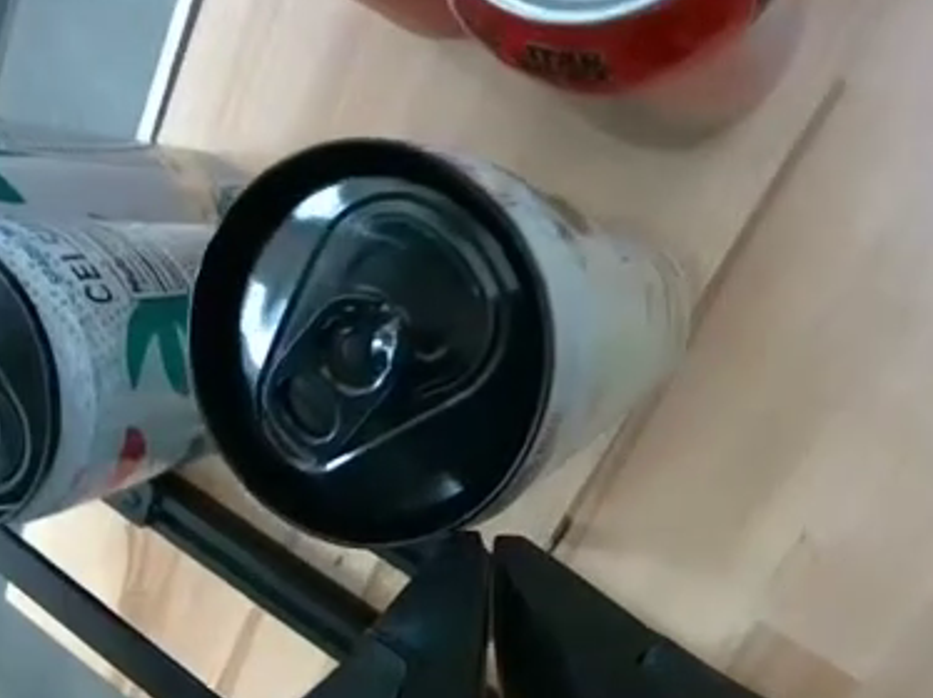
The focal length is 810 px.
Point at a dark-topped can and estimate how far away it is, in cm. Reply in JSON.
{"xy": [11, 320], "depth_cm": 13.3}
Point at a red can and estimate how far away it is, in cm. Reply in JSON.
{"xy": [664, 43], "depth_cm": 12.4}
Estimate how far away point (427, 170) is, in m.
0.105
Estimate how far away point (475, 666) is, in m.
0.068
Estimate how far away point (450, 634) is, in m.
0.074
